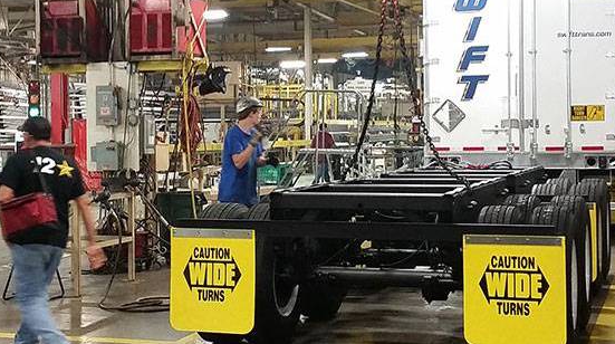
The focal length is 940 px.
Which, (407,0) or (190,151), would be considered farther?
(407,0)

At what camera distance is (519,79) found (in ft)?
38.0

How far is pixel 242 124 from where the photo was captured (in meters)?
8.03

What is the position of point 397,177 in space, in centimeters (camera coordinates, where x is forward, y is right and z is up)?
(882, 84, -5)

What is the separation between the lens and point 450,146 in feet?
39.1

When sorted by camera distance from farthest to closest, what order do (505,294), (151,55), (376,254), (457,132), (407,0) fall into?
(407,0) > (457,132) > (151,55) > (376,254) > (505,294)

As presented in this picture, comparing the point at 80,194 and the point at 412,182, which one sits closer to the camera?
the point at 80,194

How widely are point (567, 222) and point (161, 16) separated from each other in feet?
17.3

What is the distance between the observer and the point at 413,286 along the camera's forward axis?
256 inches

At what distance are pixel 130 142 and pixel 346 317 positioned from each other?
367 centimetres

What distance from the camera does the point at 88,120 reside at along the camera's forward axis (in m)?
10.4

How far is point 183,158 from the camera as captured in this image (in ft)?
38.2

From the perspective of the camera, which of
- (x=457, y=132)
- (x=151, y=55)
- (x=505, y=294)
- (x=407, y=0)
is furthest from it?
(x=407, y=0)

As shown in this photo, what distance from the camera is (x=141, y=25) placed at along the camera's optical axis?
9.91 metres

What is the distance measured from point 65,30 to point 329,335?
190 inches

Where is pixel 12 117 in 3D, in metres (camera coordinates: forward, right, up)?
(25.72, -8.19, 1.50)

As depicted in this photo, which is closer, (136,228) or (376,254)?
(376,254)

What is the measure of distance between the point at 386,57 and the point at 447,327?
21326mm

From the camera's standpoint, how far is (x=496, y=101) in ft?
38.4

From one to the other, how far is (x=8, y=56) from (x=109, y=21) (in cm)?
2105

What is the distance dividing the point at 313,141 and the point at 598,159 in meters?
8.37

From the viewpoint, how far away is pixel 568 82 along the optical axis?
11456 mm

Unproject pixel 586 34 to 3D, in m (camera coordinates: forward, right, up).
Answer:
(11.35, 3.33, 1.65)
